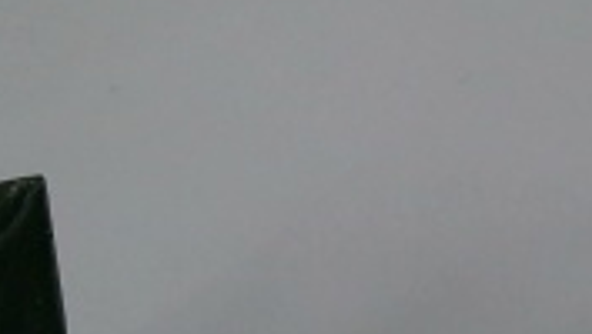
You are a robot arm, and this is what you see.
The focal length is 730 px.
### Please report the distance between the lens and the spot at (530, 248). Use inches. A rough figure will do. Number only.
7

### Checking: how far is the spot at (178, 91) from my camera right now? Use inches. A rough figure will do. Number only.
9

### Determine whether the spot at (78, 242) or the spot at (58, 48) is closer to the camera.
spot at (78, 242)

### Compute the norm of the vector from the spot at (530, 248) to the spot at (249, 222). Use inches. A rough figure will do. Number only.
3

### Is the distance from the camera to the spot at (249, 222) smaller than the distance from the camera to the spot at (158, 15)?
Yes.

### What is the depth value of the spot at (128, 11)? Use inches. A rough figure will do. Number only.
10

